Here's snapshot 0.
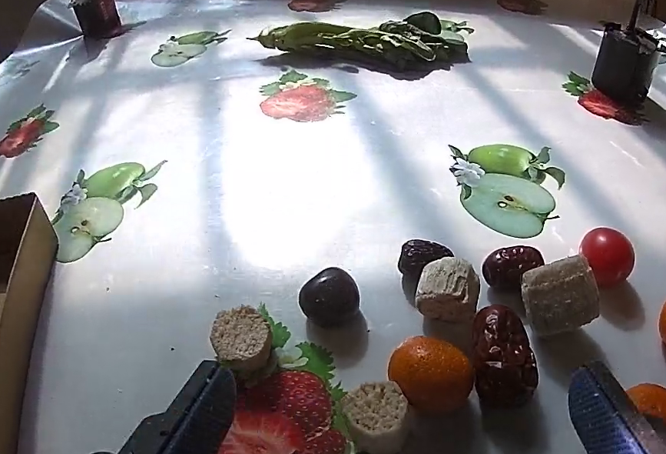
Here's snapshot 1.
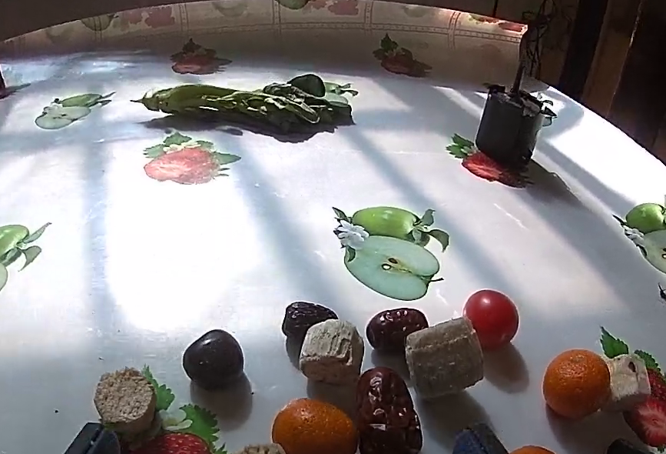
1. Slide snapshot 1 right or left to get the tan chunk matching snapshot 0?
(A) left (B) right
B
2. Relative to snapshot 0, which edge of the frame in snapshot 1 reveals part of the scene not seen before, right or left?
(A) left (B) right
B
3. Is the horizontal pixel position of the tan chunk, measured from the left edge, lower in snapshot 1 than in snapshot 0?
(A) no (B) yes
B
